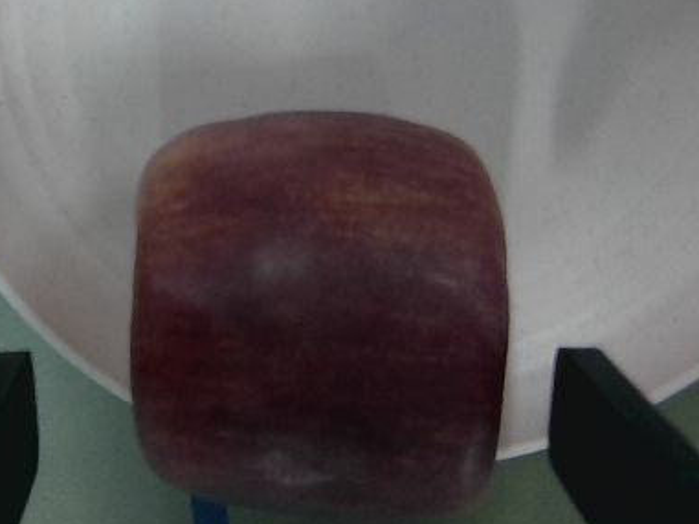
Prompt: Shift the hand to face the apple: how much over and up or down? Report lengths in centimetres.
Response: Adjust 0.2 cm to the right and 1.9 cm up.

